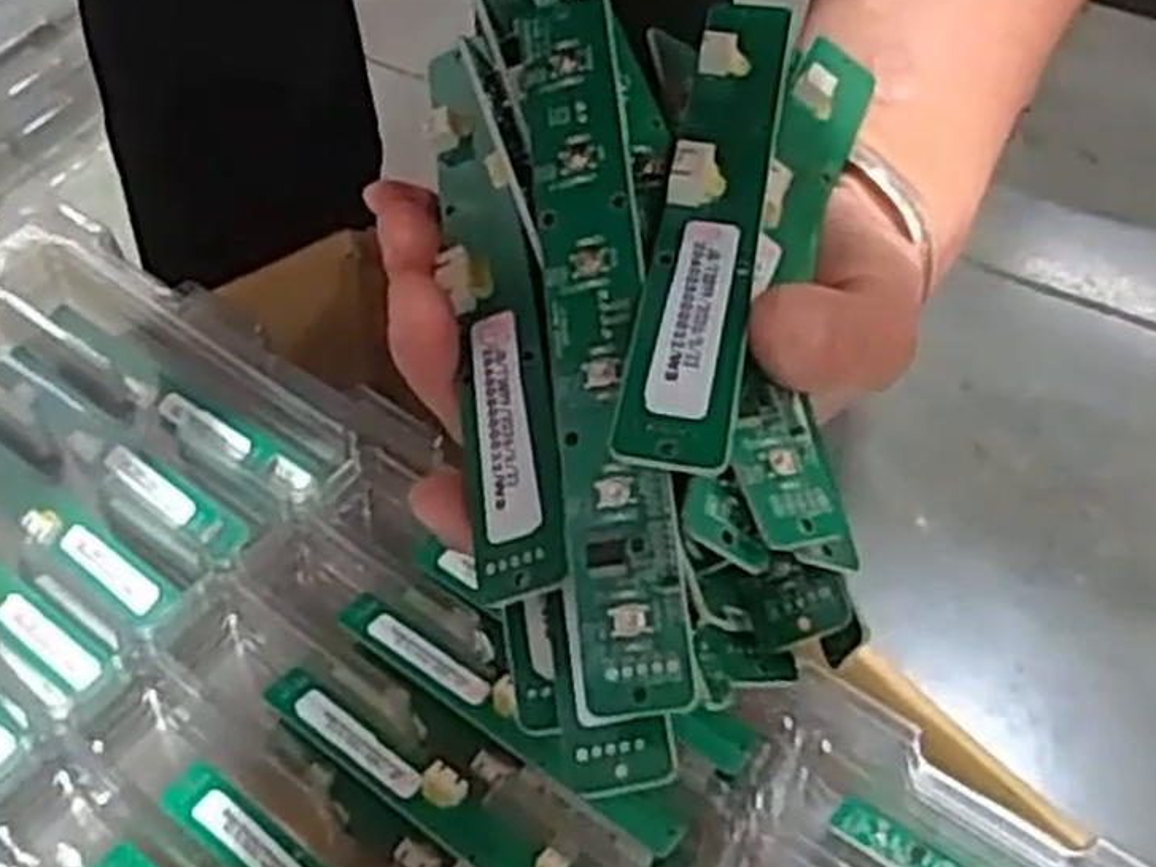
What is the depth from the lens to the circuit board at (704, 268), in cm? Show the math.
Edges: (748, 5), (665, 471)
Actual span across the line of sight ≈ 9.0 cm
Span in pixels = √((748 − 665)² + (471 − 5)²) = 473 px
Focal length ≈ 1270 px
Distance from the camera = focal length × actual span / span in pixels = 1270 × 9.0 / 473 = 24.2 cm
